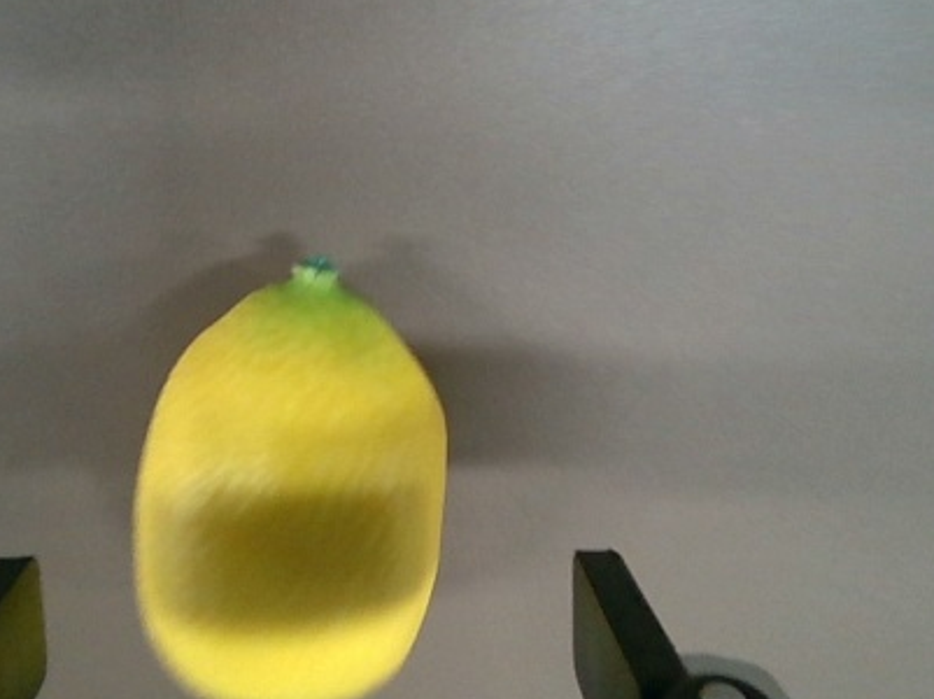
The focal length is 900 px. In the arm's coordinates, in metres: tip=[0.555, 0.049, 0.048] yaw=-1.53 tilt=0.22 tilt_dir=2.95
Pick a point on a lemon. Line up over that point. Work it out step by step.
Lemon: pixel (294, 460)
Spot straight below the gripper: (309, 564)
Offset right in the picture ≈ -0.002 m
Offset up in the picture ≈ 0.025 m
Picture right, in the arm's axes = (cos(yaw), sin(yaw)) = (cos(-1.53), sin(-1.53)) = (0.041, -0.999)
Picture up, in the arm's axes = (-sin(yaw), cos(yaw)) = (0.999, 0.041)
Move = offset right * picture right + offset up * picture up = -0.002 * (0.041, -0.999) + 0.025 * (0.999, 0.041) = (0.025, 0.003) m
New position = tip + move = (0.555, 0.049) + (0.025, 0.003) = (0.580, 0.052) m
Length of the move = sqrt(0.025^2 + 0.003^2) = 0.025 m
Lined up already (within 0.02 m)? 0.025 >= 0.02, so no
